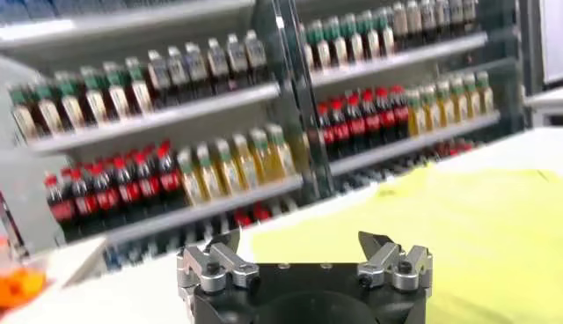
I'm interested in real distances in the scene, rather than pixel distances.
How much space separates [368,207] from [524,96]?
1.140m

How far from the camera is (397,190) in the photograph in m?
0.488

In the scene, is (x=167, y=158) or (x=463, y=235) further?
(x=167, y=158)

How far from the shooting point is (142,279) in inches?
15.54

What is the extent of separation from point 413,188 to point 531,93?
1.071 metres

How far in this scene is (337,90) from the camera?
1148 mm

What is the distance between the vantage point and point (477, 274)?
0.940 ft

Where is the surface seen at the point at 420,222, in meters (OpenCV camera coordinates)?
(0.187, 0.075, 0.388)

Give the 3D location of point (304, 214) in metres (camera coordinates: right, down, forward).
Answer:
(0.038, 0.078, 0.474)

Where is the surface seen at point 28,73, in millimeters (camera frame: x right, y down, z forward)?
(-804, -295, 914)

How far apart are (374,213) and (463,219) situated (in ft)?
0.375

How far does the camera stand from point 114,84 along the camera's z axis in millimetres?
817

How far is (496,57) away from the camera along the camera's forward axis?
1215 mm

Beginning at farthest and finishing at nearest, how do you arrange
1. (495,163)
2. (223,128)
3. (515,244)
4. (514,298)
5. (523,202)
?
(223,128) > (495,163) > (523,202) > (515,244) > (514,298)

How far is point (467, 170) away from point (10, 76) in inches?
49.89

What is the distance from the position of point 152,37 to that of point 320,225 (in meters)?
0.865

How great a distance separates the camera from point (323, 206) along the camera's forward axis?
487 millimetres

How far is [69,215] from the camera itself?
2.449ft

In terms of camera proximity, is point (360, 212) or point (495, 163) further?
point (495, 163)

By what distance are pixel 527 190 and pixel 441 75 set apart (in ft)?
3.412

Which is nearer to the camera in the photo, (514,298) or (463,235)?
(514,298)

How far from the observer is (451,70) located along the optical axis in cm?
128.3

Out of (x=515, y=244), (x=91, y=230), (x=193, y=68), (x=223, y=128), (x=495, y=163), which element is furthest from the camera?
(x=223, y=128)
